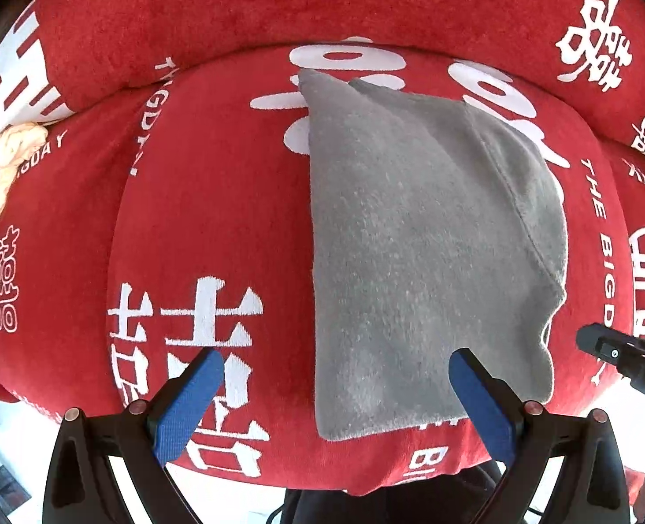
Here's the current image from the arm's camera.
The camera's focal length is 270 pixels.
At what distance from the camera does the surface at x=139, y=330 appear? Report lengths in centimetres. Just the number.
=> 22.3
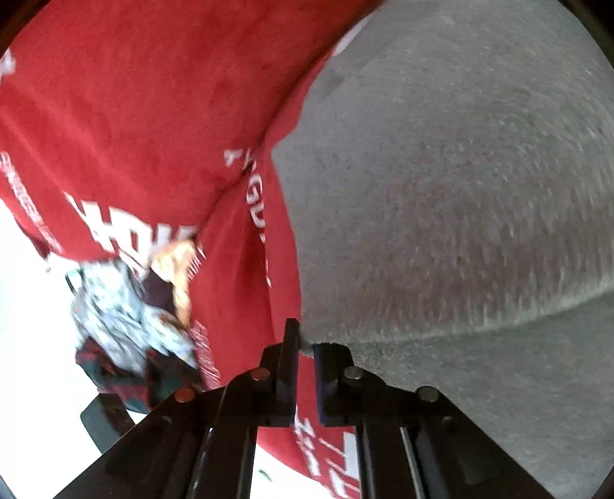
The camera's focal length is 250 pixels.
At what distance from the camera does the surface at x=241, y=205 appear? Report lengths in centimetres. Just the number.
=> 29.4
